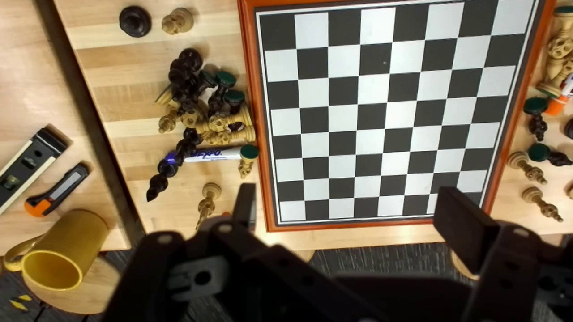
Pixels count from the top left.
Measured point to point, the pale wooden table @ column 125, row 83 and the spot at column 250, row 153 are 7.7 inches apart.
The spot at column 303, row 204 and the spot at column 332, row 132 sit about 5.1 inches from each other.
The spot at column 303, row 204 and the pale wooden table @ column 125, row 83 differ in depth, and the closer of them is the pale wooden table @ column 125, row 83.
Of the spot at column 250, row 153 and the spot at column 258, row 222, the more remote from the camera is the spot at column 258, row 222.
